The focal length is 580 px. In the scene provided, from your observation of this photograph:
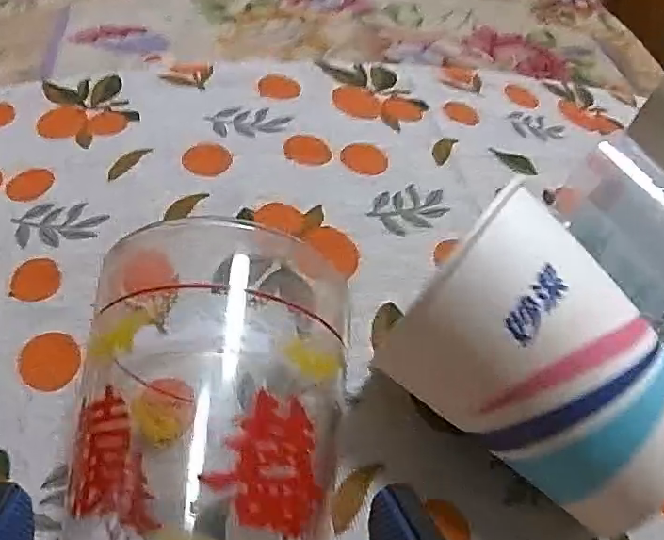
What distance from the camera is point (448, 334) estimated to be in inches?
5.31

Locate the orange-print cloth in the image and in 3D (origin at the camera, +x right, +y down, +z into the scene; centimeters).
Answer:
(116, 159), at (-8.8, -4.8, 22.9)

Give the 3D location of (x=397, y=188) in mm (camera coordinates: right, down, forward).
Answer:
(28, -34, 241)

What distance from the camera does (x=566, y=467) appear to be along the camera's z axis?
5.22 inches

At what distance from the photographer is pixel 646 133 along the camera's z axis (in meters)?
0.232

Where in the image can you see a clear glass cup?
[201,470]

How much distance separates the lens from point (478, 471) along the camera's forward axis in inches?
6.54

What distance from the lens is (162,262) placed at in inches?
4.64

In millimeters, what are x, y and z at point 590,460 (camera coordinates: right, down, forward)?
(66, 44, 129)

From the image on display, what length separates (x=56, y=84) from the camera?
0.262 metres

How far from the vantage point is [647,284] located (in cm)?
18.5

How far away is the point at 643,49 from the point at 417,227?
1150 millimetres

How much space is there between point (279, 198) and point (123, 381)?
13.3 cm

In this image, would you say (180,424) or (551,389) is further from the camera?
(551,389)

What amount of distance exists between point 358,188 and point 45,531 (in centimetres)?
17.2

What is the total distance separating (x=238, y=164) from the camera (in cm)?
23.6

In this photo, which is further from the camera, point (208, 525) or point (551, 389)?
point (551, 389)

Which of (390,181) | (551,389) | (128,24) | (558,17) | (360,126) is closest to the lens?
(551,389)

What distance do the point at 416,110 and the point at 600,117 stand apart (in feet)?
0.428
